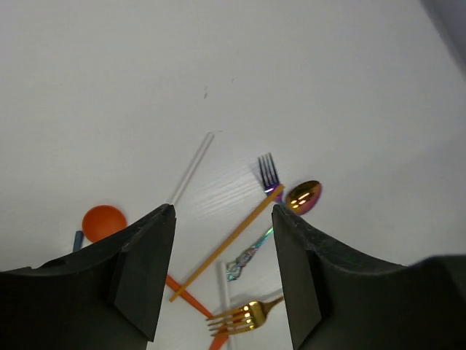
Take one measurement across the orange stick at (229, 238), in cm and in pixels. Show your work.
True size ≈ 19.6 cm
Endpoints: (169, 300), (282, 185)
Size in pixels = √((282 − 169)² + (300 − 185)²) = 161 px
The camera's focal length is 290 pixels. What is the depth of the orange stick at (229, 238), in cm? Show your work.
Depth = focal length × true size / size in pixels = 290 × 19.6 / 161 = 35.3 cm
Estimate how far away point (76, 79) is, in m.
0.346
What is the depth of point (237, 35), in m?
0.430
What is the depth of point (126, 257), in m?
0.084
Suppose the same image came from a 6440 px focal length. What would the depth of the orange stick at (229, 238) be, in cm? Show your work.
Depth = focal length × true size / size in pixels = 6440 × 19.6 / 161 = 784.0 cm
